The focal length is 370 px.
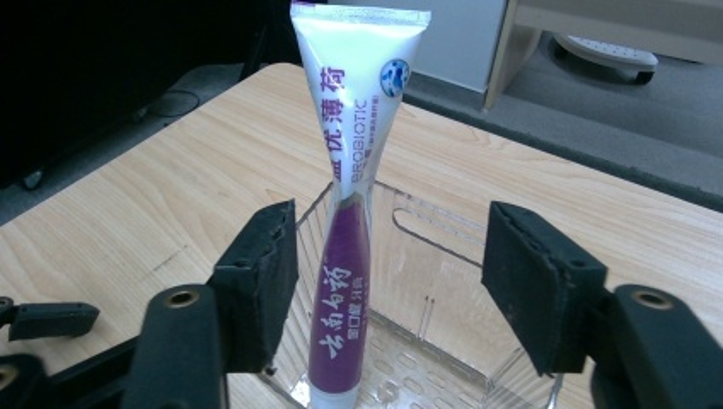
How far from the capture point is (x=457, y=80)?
54.76 inches

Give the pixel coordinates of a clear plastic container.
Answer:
(435,339)

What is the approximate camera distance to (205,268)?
0.28m

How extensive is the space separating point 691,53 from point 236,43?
145.4cm

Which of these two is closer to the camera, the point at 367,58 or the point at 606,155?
the point at 367,58

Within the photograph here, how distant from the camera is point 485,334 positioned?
0.20 m

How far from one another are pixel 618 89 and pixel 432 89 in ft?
2.37

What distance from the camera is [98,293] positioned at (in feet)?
0.88

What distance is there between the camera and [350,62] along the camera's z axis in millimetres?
125

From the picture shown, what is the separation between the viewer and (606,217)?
29.7 cm

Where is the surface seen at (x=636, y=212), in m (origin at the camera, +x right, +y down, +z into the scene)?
(0.225, 0.007, 0.299)

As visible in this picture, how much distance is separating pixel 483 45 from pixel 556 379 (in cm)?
132.9

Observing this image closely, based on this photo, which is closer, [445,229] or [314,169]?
[445,229]

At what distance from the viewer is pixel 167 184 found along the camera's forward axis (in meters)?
0.34

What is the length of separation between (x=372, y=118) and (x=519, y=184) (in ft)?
0.78

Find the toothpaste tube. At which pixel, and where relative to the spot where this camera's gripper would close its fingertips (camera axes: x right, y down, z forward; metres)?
(355, 222), offset (-0.011, 0.001, 0.031)

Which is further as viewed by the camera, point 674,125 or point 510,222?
point 674,125

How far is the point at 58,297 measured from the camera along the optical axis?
0.27 metres

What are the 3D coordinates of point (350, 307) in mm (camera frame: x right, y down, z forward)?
(-5, 46, 164)
